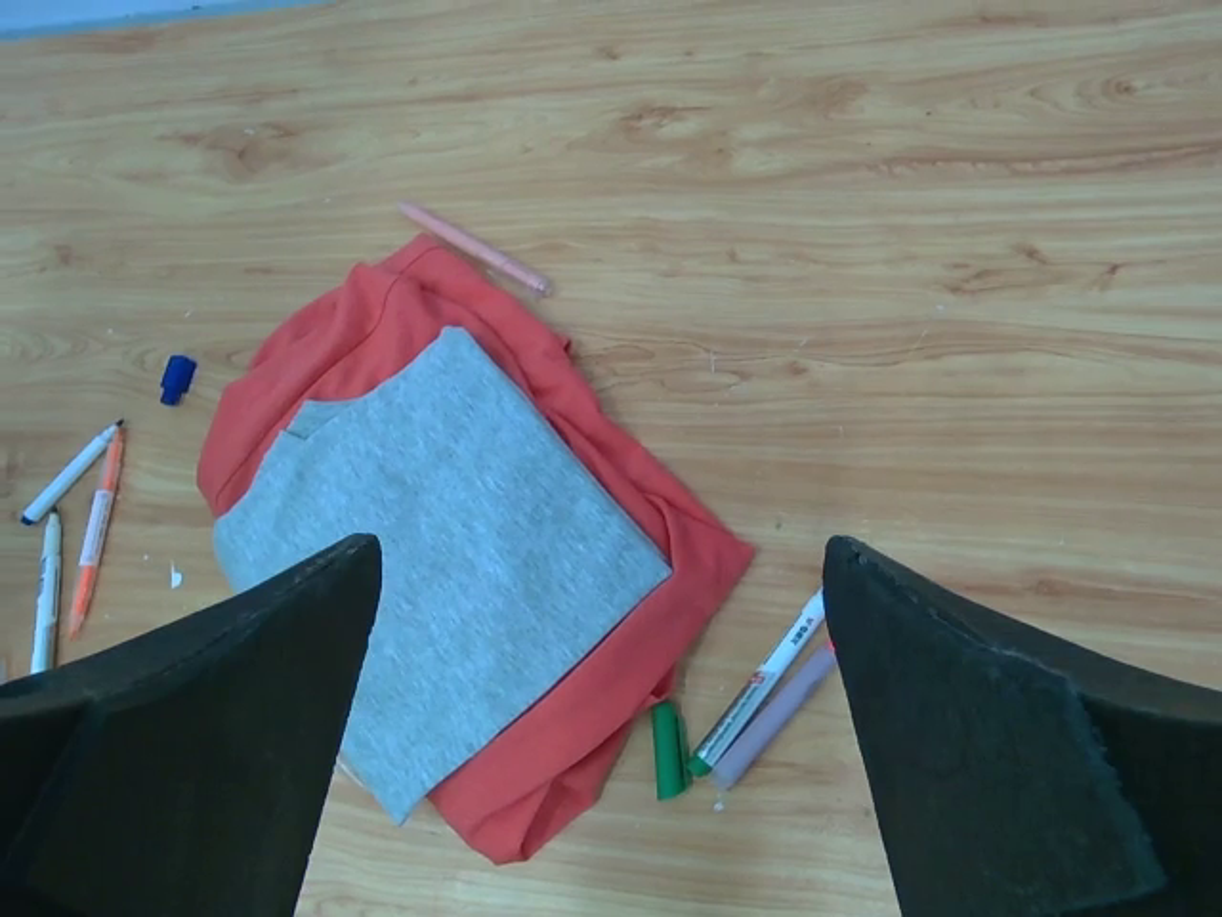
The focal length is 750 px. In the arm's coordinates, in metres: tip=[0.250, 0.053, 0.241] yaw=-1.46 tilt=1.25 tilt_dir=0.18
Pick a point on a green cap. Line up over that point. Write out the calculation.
Green cap: pixel (673, 772)
Where the gripper would land: (685, 669)
Error right in the image ≈ -0.007 m
Error up in the image ≈ -0.047 m
Image right, in the arm's axes = (cos(yaw), sin(yaw)) = (cos(-1.46), sin(-1.46)) = (0.111, -0.994)
Image up, in the arm's axes = (-sin(yaw), cos(yaw)) = (0.994, 0.111)
Move = error right × image right + error up × image up = -0.007 × (0.111, -0.994) + (-0.047) × (0.994, 0.111) = (-0.047, 0.002) m
Target = tip + move = (0.250, 0.053) + (-0.047, 0.002) = (0.203, 0.055) m
Distance to move = √((-0.047)² + 0.002²) = 0.047 m
Lined up already (within 0.02 m)? 0.047 ≥ 0.02, so no
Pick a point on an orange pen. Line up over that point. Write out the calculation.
Orange pen: pixel (100, 516)
Where the gripper would land: (685, 669)
Error right in the image ≈ -0.364 m
Error up in the image ≈ 0.096 m
Image right, in the arm's axes = (cos(yaw), sin(yaw)) = (cos(-1.46), sin(-1.46)) = (0.111, -0.994)
Image up, in the arm's axes = (-sin(yaw), cos(yaw)) = (0.994, 0.111)
Move = error right × image right + error up × image up = -0.364 × (0.111, -0.994) + 0.096 × (0.994, 0.111) = (0.055, 0.372) m
Target = tip + move = (0.250, 0.053) + (0.055, 0.372) = (0.305, 0.425) m
Distance to move = √(0.055² + 0.372²) = 0.376 m
Lined up already (within 0.02 m)? 0.376 ≥ 0.02, so no
